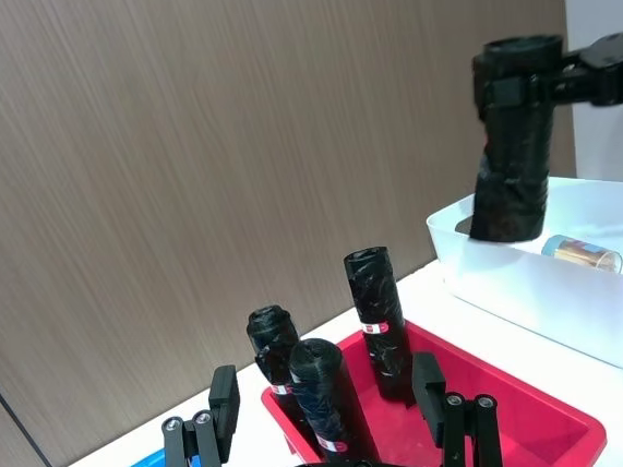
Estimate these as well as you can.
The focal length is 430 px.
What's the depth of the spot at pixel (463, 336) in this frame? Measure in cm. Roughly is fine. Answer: roughly 54 cm
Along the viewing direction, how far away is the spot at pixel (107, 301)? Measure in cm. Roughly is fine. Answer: roughly 51 cm
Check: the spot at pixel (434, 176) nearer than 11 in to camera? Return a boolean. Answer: false
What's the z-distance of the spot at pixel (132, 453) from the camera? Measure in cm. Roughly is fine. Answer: roughly 52 cm
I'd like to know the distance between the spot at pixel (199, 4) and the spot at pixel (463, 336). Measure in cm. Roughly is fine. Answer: roughly 51 cm
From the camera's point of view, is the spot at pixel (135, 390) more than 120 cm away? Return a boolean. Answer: false
